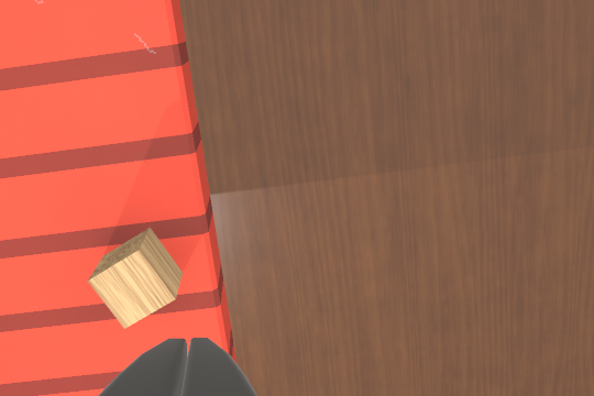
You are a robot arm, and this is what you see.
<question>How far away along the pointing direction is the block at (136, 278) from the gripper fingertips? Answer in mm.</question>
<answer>about 80mm</answer>
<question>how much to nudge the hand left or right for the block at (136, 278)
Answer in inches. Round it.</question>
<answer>1in to the left</answer>
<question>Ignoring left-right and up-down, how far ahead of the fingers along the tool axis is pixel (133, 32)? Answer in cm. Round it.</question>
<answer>about 11cm</answer>
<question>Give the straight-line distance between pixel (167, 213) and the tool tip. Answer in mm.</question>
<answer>about 105mm</answer>
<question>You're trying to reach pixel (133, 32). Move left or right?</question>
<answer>left</answer>
